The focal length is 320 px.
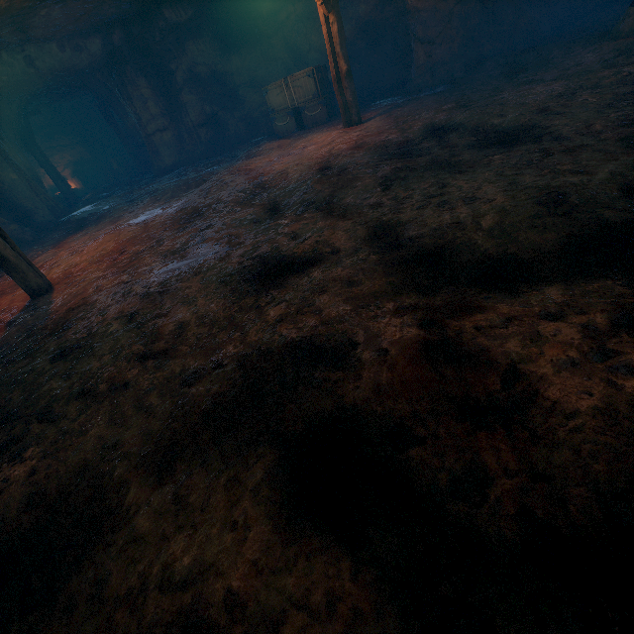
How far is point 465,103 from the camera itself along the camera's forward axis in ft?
23.3

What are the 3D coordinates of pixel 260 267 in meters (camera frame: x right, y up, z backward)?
(-0.66, 0.57, -3.70)

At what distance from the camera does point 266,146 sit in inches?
437

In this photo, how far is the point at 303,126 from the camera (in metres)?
12.8

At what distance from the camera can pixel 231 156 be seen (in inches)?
509

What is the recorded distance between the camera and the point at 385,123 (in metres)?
8.27

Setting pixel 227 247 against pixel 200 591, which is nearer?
pixel 200 591

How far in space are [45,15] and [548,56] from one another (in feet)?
47.2

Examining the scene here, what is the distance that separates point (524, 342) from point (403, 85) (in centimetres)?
1485

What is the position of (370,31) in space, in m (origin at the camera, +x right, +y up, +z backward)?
(2.13, 11.28, -12.52)

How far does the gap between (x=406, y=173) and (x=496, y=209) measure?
2057 mm

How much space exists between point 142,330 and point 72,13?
13.2m

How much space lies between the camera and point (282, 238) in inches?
165

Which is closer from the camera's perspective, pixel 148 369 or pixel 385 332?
pixel 385 332

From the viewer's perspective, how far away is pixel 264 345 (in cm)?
249

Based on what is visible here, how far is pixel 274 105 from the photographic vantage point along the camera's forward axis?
472 inches

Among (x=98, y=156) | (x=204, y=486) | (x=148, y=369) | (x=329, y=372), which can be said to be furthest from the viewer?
(x=98, y=156)

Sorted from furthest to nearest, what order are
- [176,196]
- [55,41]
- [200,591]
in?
[55,41], [176,196], [200,591]

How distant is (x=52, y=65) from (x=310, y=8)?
10.1 m

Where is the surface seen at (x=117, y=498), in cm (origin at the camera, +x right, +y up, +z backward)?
(-114, -104, -181)

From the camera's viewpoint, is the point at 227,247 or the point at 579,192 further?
the point at 227,247

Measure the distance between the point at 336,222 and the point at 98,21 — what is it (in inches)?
550

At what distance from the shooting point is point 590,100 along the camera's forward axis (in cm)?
473
